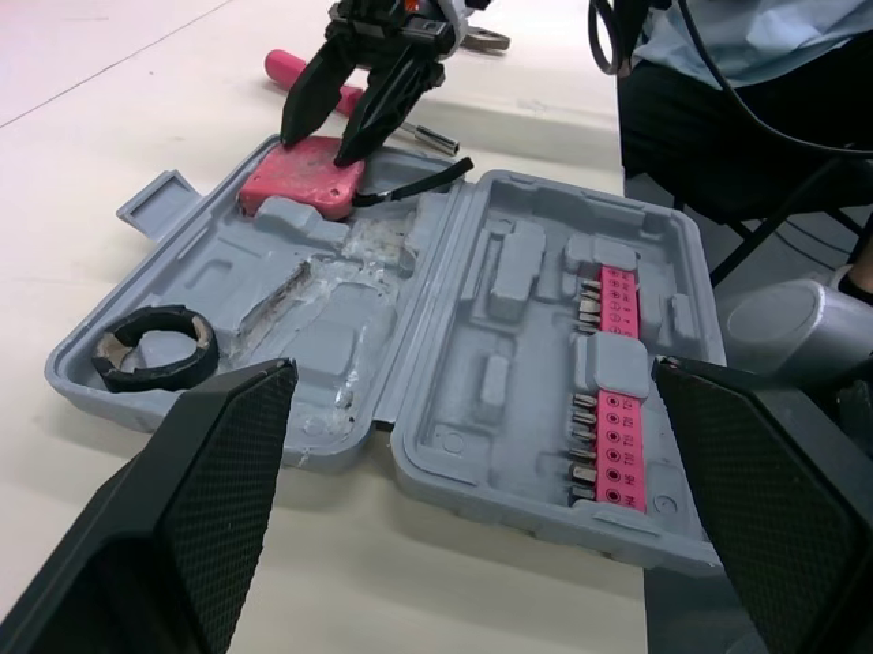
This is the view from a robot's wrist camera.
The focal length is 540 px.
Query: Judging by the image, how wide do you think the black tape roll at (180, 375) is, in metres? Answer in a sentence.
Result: I'd put it at 0.045 meters.
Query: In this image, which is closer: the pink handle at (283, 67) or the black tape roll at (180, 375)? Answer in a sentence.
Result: The black tape roll sits closer.
